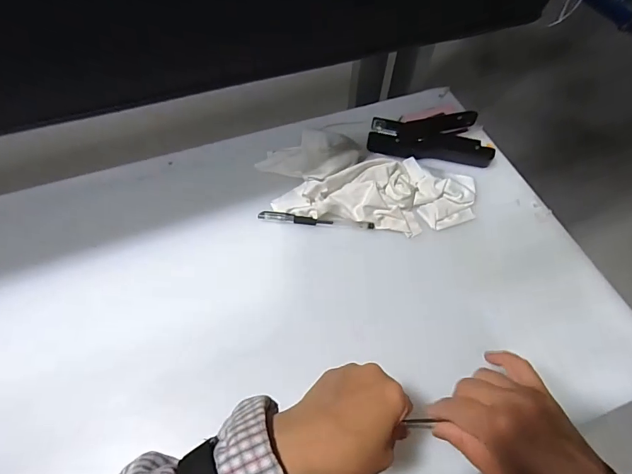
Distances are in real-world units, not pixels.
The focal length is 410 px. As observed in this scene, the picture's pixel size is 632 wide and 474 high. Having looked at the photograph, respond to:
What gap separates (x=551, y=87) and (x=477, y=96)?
0.339 meters

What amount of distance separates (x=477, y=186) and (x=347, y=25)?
0.904 feet

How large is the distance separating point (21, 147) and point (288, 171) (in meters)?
1.232

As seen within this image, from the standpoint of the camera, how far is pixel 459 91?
2080 millimetres

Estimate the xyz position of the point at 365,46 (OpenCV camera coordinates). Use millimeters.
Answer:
(67, -256, 551)

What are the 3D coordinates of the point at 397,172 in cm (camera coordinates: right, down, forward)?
(10.8, -8.6, 54.4)

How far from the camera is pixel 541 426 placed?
10.75 inches

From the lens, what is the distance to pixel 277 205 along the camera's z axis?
542 mm

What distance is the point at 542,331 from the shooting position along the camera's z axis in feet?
1.558

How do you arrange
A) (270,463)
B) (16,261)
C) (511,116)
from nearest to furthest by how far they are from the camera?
(270,463) < (16,261) < (511,116)

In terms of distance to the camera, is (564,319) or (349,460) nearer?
(349,460)

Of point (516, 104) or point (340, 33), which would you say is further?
point (516, 104)

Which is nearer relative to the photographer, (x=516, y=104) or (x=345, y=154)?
(x=345, y=154)

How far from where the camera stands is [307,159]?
1.817 feet

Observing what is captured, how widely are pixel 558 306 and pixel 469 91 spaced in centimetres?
186.2

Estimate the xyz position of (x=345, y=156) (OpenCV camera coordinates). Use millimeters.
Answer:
(40, -108, 546)

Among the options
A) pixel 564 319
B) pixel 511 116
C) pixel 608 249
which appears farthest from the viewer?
pixel 511 116

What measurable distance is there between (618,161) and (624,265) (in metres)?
0.543

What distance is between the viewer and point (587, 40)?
1898mm

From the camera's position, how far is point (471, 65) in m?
2.025

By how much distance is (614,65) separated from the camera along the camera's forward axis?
1.922m

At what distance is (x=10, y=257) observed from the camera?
2.156ft

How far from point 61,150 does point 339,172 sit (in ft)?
4.103
